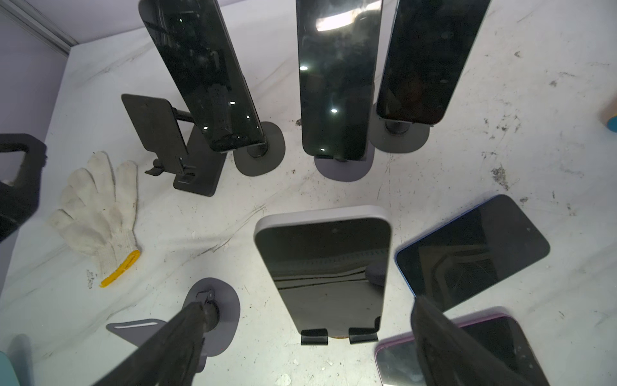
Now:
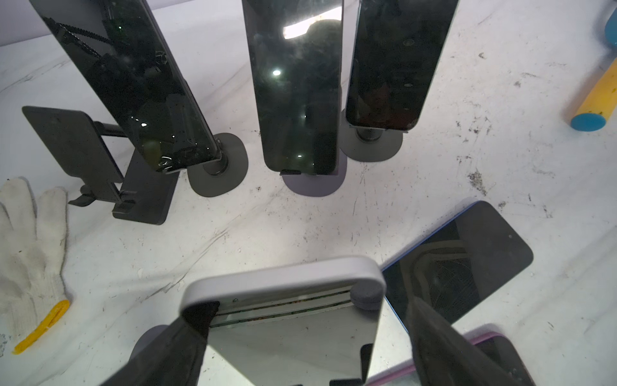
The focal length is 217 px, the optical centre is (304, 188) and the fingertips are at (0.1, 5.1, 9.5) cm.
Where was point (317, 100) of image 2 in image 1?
[351, 94]
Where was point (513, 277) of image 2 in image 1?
[526, 266]
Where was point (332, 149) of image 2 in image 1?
[362, 137]
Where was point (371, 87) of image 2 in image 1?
[403, 81]
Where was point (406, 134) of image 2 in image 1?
[433, 129]
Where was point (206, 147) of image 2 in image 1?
[254, 131]
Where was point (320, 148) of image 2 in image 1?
[351, 135]
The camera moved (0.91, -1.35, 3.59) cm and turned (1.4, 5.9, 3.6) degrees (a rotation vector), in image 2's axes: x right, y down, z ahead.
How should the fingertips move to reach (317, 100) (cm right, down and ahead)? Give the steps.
Match in image 1: (351, 94)
Lens distortion: small
Without the rotation = (351, 94) rotated by (-1.4, -5.9, -3.6) degrees = (322, 100)
Parallax in x = 322 - 317 = 5 px, too small to triangulate
Depth by eye: about 17.6 cm
Right of the camera: about 1.0 cm
Down from the camera: about -6.7 cm
From the fingertips = (right, down, depth) - fingertips = (1.0, -6.7, 17.6) - (0.1, 5.1, 9.5) = (0.9, -11.8, 8.1) cm
Is that point where the fingertips would close? no
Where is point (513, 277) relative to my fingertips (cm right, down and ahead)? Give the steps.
Match in image 1: (526, 266)
Lens distortion: small
Without the rotation = (526, 266) rotated by (-1.4, -5.9, -3.6) degrees = (490, 252)
Parallax in y = 252 - 277 = -25 px
Pixels from centre = 252 - 188 = 64 px
Depth = (focal length * move down - pixels from centre * move ahead) / parallax = (217 * (-1.35) - 64 * 3.59) / (-25) = (-292.95 - 229.76) / (-25) = -522.71 / (-25) = 20.9 cm
Right of the camera: about 20.2 cm
Down from the camera: about 8.0 cm
From the fingertips = (right, down, depth) - fingertips = (20.2, 8.0, 20.9) - (0.1, 5.1, 9.5) = (20.1, 2.9, 11.4) cm
Is that point where the fingertips would close? no
